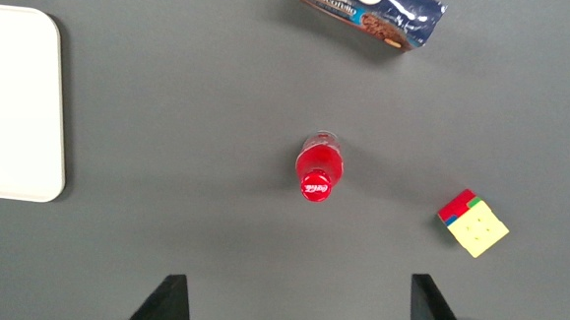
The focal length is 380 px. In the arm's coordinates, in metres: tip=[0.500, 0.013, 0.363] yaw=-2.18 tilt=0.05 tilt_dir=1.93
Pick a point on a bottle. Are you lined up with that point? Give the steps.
Bottle: pixel (320, 162)
Going straight down, the gripper lands at: (316, 173)
Error right in the image: about 0.003 m
Error up in the image: about 0.005 m
Image right, in the arm's axes = (cos(yaw), sin(yaw)) = (cos(-2.18), sin(-2.18)) = (-0.572, -0.820)
Image up, in the arm's axes = (-sin(yaw), cos(yaw)) = (0.820, -0.572)
Move = error right * image right + error up * image up = 0.003 * (-0.572, -0.820) + 0.005 * (0.820, -0.572) = (0.002, -0.005) m
New position = tip + move = (0.500, 0.013) + (0.002, -0.005) = (0.502, 0.008) m
Length of the move = sqrt(0.002^2 + (-0.005)^2) = 0.005 m
Lined up (within 0.02 m)? 0.005 < 0.02, so yes
